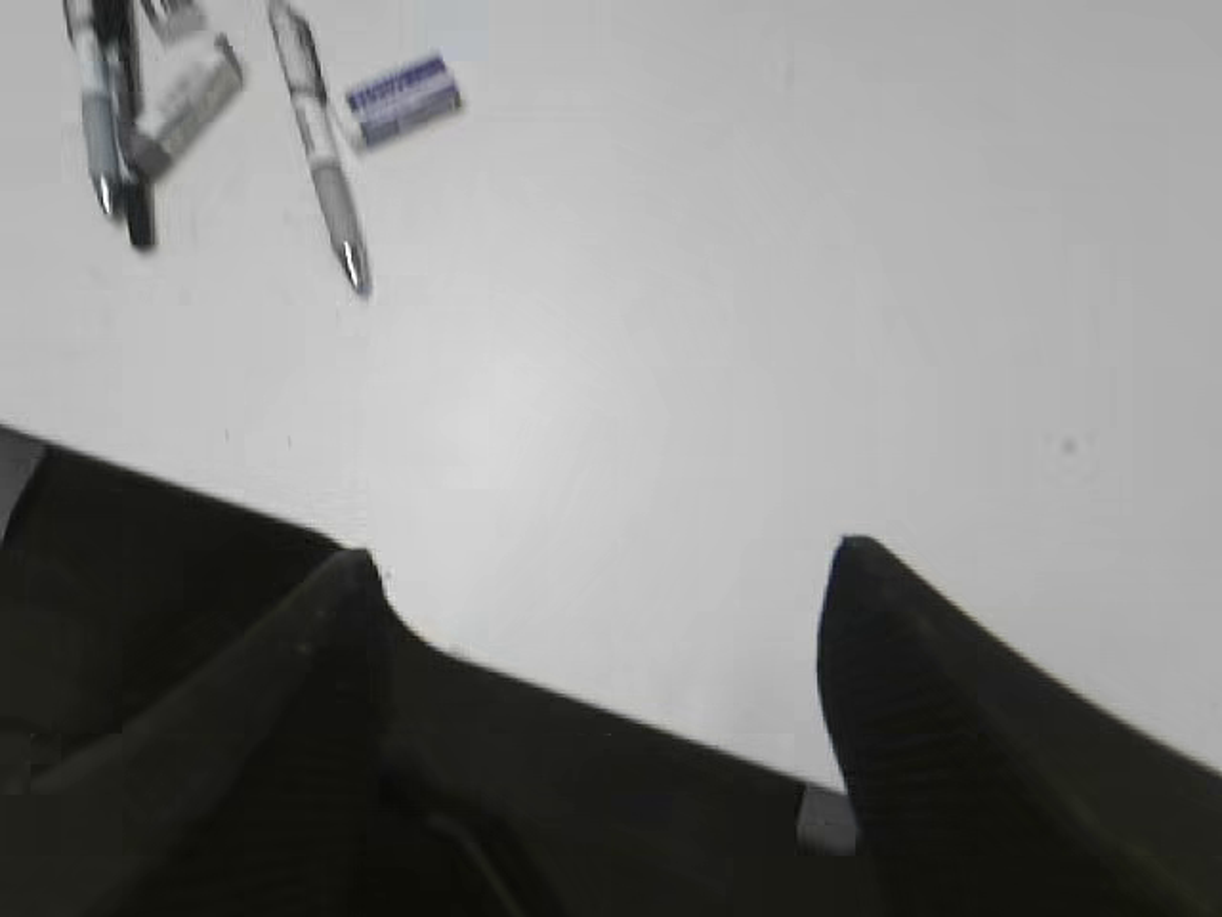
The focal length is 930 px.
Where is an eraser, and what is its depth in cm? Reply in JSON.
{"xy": [417, 94], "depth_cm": 37.1}
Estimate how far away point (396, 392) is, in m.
0.340
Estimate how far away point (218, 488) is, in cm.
32.9
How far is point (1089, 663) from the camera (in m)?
0.301
